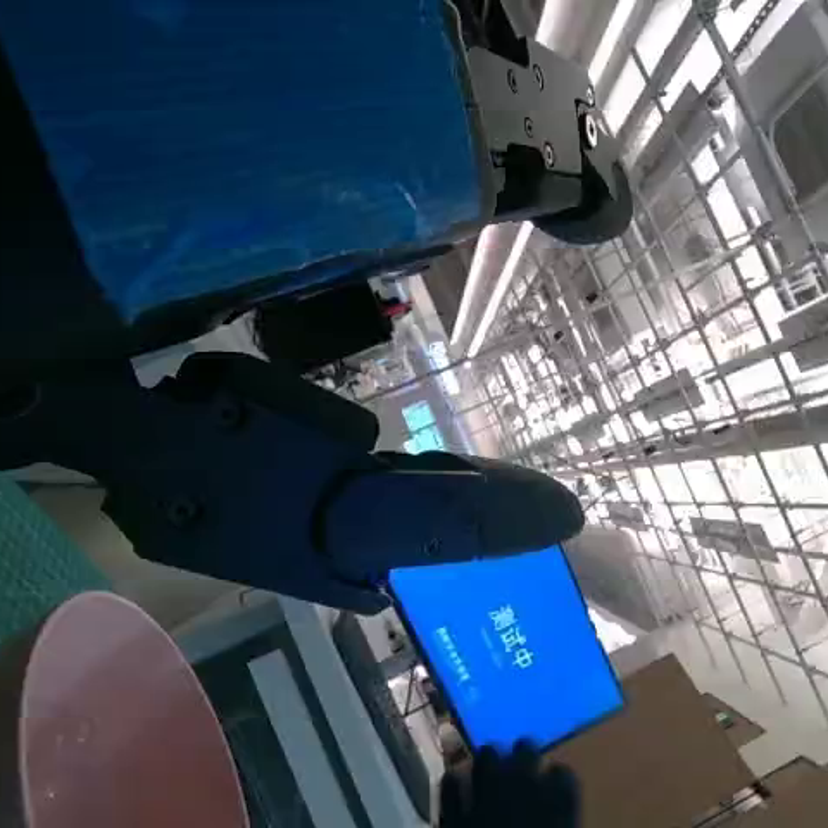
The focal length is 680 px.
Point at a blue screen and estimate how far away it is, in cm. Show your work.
Position in the image: (508, 663)
Edge pixels: (431, 675), (587, 606)
Span in the image = √((587 - 431)² + (675 - 606)²) = 171 px
Real span ≈ 30.1 cm
Depth = focal length · real span / span in the image = 680 · 30.1 / 171 = 119.7 cm
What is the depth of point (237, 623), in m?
1.117
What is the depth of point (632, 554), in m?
6.222
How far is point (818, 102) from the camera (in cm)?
294.7
